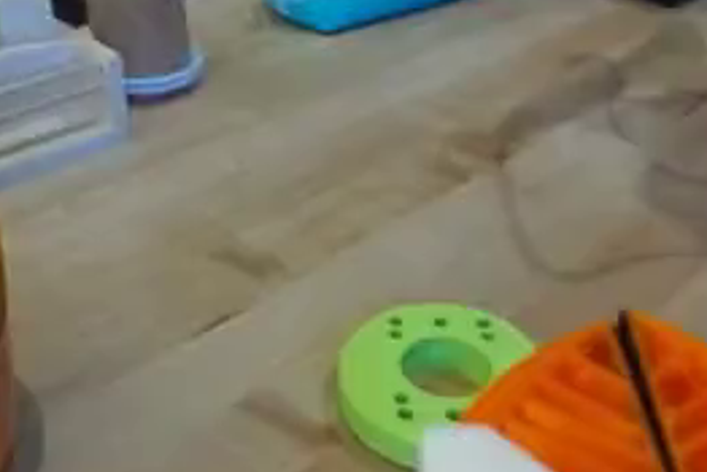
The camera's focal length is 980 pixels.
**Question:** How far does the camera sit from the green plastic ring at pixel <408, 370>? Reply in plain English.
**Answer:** Close to 41.3 cm.

